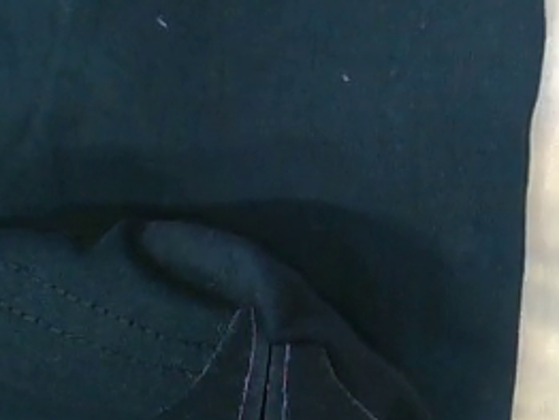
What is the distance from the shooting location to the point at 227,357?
11.9cm

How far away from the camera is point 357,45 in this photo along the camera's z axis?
167mm

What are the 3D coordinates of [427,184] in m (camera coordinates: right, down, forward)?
(0.030, -0.005, 0.170)

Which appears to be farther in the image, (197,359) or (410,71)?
(197,359)

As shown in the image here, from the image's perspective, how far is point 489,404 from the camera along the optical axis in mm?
179

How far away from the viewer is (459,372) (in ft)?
0.59

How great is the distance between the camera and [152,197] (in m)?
0.18

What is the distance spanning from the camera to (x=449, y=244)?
0.17m

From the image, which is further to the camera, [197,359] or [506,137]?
[197,359]

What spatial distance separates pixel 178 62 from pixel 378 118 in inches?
1.71

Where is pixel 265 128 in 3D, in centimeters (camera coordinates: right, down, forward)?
(-0.3, -1.7, 17.5)

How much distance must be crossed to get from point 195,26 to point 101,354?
0.08 metres

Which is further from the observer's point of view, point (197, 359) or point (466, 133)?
point (197, 359)

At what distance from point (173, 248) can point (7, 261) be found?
0.04 metres

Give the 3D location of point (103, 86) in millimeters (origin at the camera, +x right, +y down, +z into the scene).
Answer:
(-37, -26, 181)

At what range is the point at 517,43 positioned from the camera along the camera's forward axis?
0.16 meters

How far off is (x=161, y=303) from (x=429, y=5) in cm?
8.5

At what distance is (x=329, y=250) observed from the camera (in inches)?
6.96

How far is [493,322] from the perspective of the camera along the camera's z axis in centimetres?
17.5

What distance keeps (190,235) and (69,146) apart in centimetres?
3.4

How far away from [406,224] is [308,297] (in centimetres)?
2.5
